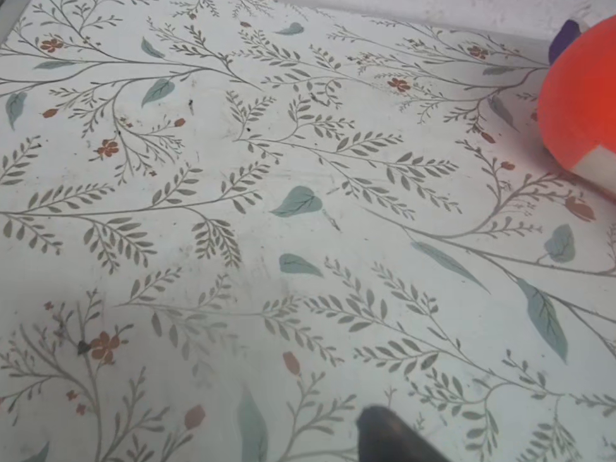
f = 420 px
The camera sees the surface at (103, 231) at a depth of 19.9 cm.
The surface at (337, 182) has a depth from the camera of 26.1 cm.
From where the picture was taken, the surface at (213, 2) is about 32.9 cm away.
